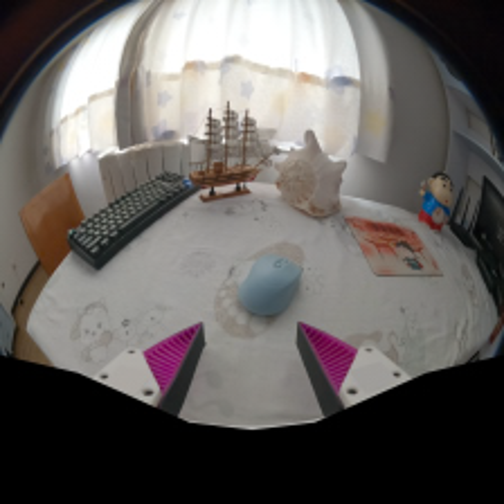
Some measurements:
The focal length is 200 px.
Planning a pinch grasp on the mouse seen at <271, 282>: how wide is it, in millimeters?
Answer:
About 60 mm.
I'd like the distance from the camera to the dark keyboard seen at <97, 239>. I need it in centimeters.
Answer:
About 25.5 cm.
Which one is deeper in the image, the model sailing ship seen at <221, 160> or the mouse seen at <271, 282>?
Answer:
The model sailing ship.
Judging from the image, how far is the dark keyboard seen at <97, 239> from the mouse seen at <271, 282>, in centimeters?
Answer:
About 29.0 cm.
